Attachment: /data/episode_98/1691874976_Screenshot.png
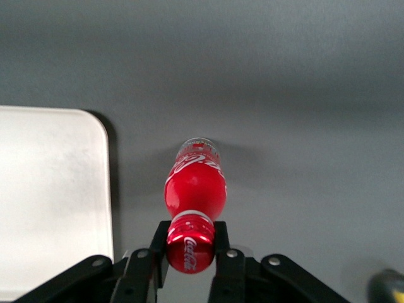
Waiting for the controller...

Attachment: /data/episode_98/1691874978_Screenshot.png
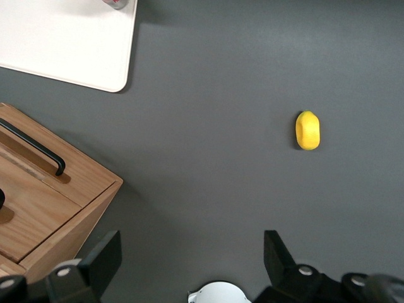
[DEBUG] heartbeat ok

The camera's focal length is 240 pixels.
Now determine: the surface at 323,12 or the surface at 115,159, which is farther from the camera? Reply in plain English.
When the surface at 323,12 and the surface at 115,159 are compared by camera distance, the farther is the surface at 115,159.
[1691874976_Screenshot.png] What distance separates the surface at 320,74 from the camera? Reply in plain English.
The estimated depth of the surface at 320,74 from the camera is 27.7 cm.
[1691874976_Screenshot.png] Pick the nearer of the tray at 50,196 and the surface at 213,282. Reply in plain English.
Measured from the camera, the closer of the tray at 50,196 and the surface at 213,282 is the surface at 213,282.
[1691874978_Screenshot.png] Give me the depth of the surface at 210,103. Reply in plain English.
The z-distance from the camera to the surface at 210,103 is 54.5 cm.
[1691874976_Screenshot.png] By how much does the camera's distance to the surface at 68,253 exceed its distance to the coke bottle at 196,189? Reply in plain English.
Seen from the camera, the surface at 68,253 lies further off than the coke bottle at 196,189 by about 15.1 cm.
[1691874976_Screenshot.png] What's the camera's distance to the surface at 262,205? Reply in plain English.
Along the camera's viewing axis, the surface at 262,205 is 31.5 cm out.
